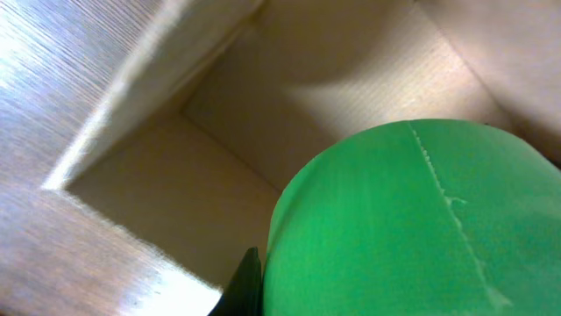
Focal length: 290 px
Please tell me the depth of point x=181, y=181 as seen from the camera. 121 mm
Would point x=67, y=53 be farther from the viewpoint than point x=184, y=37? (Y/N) Y
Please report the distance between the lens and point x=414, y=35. 151 mm
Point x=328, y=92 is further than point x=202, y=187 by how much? 35 mm
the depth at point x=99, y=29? 153 mm
